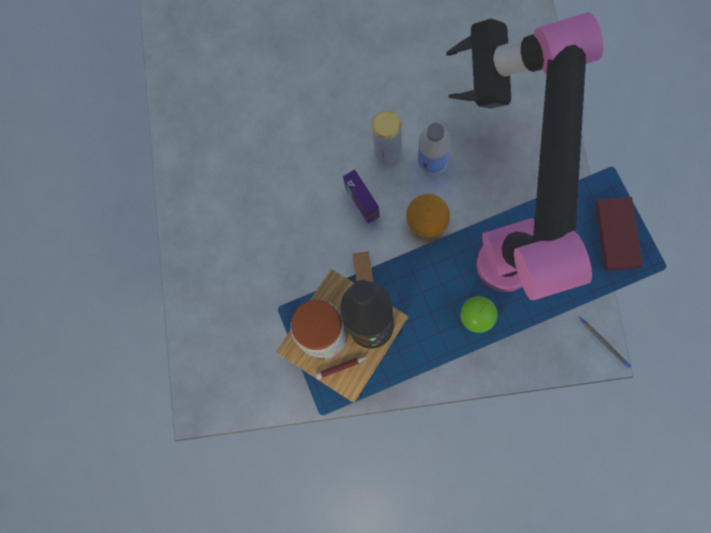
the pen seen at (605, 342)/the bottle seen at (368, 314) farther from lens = the pen
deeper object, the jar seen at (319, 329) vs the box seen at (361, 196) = the box
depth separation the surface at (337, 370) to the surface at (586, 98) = 1.0 metres
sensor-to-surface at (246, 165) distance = 1.6 metres
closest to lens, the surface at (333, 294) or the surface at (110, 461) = the surface at (333, 294)
